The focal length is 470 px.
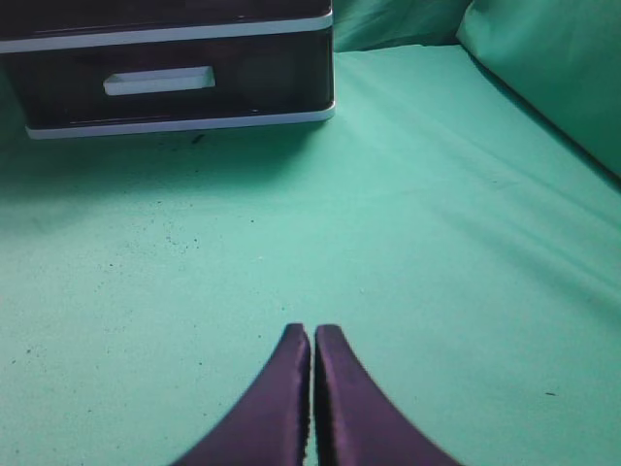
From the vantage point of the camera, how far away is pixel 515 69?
1.660 ft

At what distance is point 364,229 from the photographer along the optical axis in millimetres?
353

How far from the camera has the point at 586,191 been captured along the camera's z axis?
0.37 m

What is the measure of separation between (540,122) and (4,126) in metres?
0.57

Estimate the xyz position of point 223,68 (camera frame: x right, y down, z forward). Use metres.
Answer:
(-0.086, -0.142, 0.463)

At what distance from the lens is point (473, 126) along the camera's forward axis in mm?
463

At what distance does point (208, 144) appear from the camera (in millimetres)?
473

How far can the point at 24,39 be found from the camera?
17.82 inches

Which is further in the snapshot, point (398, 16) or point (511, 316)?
point (398, 16)

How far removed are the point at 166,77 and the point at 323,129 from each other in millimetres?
157

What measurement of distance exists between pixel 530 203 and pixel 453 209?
0.06 meters

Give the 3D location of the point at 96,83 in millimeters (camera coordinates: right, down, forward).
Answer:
(-215, -132, 477)

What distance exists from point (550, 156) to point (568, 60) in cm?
9.0

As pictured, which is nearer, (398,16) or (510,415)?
(510,415)

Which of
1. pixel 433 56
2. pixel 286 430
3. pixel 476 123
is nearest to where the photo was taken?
pixel 286 430

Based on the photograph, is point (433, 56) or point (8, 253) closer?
point (8, 253)

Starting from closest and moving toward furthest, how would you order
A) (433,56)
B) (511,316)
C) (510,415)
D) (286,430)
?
(286,430) → (510,415) → (511,316) → (433,56)

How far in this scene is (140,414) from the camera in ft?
0.82

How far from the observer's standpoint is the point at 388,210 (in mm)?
368

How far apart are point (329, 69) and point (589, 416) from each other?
35.8 cm

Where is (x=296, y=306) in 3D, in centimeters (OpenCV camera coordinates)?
(-1.0, 5.7, 30.0)

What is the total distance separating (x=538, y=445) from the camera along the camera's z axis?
223 mm

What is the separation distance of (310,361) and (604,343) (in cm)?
23.2
